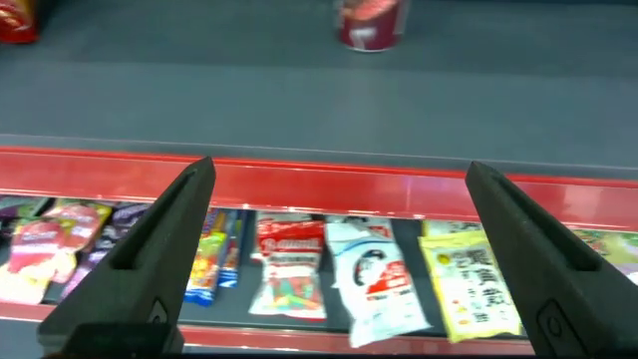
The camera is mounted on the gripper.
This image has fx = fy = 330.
[request] If I'm looking through this camera, how far away is the point at (52, 220)? Answer in a sentence.
[reply] Along the camera's viewing axis, the point at (52, 220) is 22.7 inches out.
[request] Let me know whether the point at (28, 169) is farther from the camera than 20 inches. Answer yes or no.
[reply] No
[request] Does the point at (438, 234) sit beyond the 50 inches mark from the camera? Answer yes or no.
[reply] No
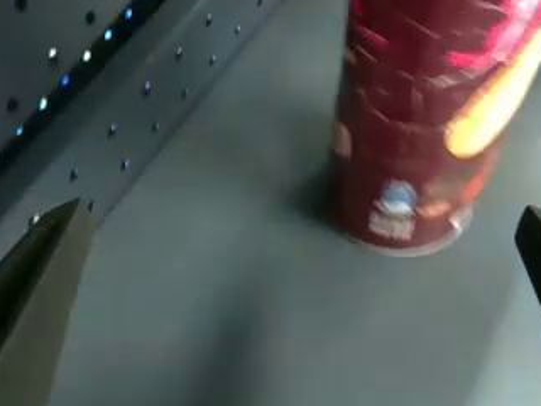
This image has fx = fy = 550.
[request] If I'm looking through this camera, how far away is the point at (264, 405)? Answer in a sentence.
[reply] Along the camera's viewing axis, the point at (264, 405) is 7.8 inches out.
[request] Let me know whether the point at (323, 283) is farther from the camera than 6.2 inches. Answer yes or no.
[reply] Yes
[request] Does the point at (159, 263) sit beyond the 6 inches mark from the camera? Answer yes or no.
[reply] Yes
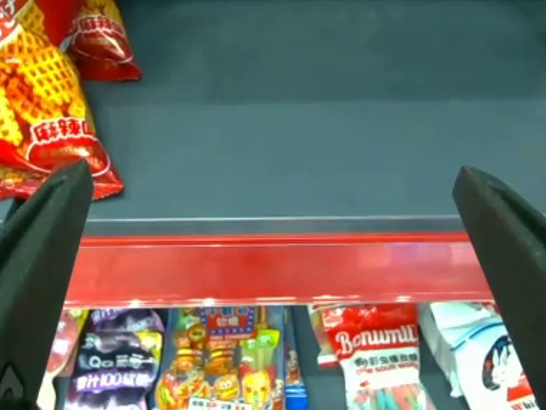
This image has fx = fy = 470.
[request] If I'm looking through this camera, how far away is the point at (343, 363)? Answer in a sentence.
[reply] Along the camera's viewing axis, the point at (343, 363) is 20.9 inches out.
[request] Let me know whether the point at (37, 73) is farther from the camera than 10 inches. Answer yes or no.
[reply] No
[request] Does the point at (287, 331) sit beyond the 10 inches mark from the camera? Answer yes or no.
[reply] Yes
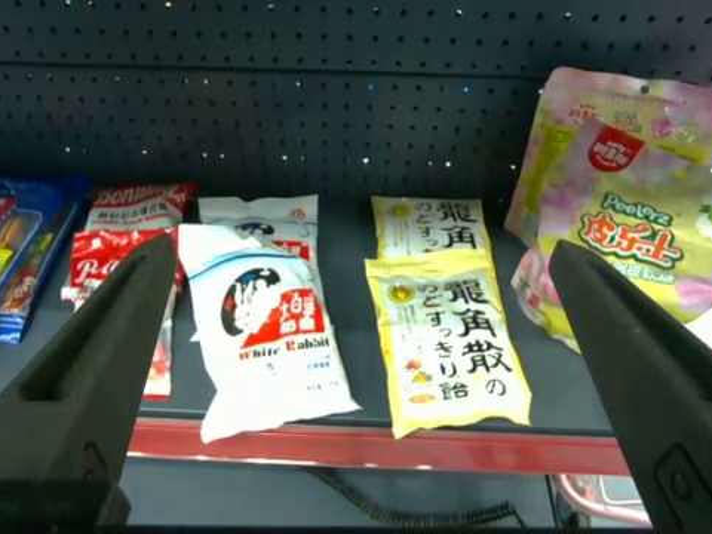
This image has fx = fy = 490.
[request] If I'm looking through this camera, how far away is the point at (104, 429)? Answer in a sentence.
[reply] Along the camera's viewing axis, the point at (104, 429) is 3.2 inches out.
[request] Let me know whether the point at (651, 83) is farther from the camera than 9.1 inches. Answer yes or no.
[reply] Yes
[request] Does the point at (21, 390) sit beyond the 6 inches mark from the camera? Answer yes or no.
[reply] No
